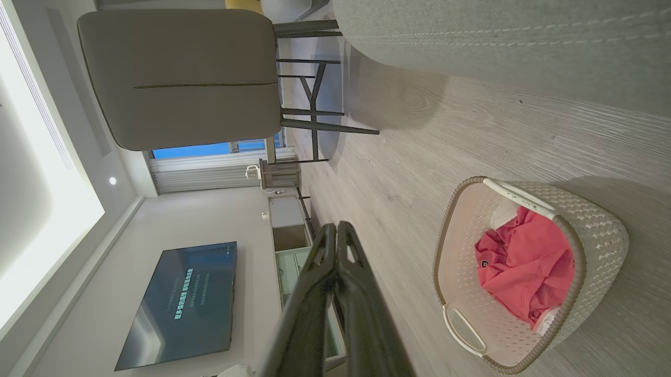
How far into the scene is point [611, 310], counting from the camera in inches? A rough figure will do. Just the number. 14
Could you estimate how far point [148, 121] is from the camera in inches? A rough figure will do. Just the number. 31
What's the camera depth reading for point [446, 283] in inches? A rough figure will do. Just the number. 21
I'd like the distance from the camera to point [364, 40]. Give it in inches. A rough figure will do. Just the number. 14
In terms of depth, which comes first from the camera: point [336, 184] or point [427, 25]? point [427, 25]
Please tell me the depth of point [297, 180] as seen from the camera. Give it in inches. A rough figure will do. Just the number. 148
